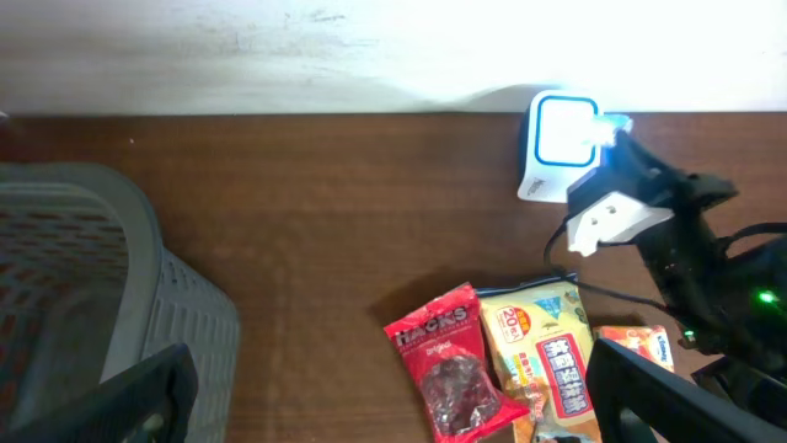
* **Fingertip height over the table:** 41.0 centimetres
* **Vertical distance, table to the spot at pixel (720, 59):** 11.0 centimetres
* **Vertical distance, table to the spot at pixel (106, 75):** 8.5 centimetres
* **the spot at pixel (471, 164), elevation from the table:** 0.0 centimetres
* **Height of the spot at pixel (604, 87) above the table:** 5.6 centimetres
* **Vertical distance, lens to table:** 51.1 centimetres
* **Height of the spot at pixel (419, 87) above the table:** 5.4 centimetres
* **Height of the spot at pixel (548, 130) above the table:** 7.9 centimetres
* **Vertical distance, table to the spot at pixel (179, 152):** 0.0 centimetres
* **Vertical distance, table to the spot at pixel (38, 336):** 4.2 centimetres
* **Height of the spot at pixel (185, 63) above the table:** 10.5 centimetres
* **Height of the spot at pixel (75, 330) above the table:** 2.4 centimetres
